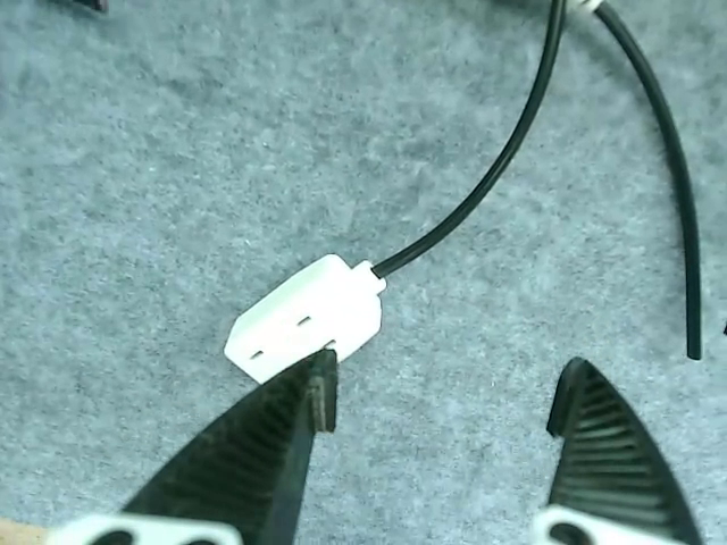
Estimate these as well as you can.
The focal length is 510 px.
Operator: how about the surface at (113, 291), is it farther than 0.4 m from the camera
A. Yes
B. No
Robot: B
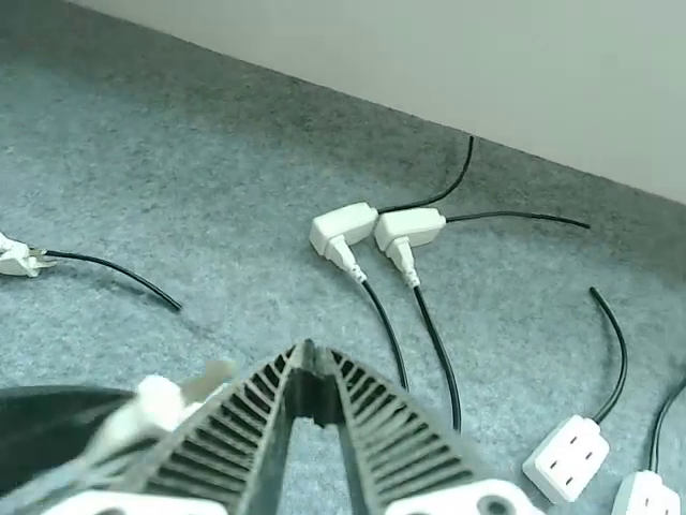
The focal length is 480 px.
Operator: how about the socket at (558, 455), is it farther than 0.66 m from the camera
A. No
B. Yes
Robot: A
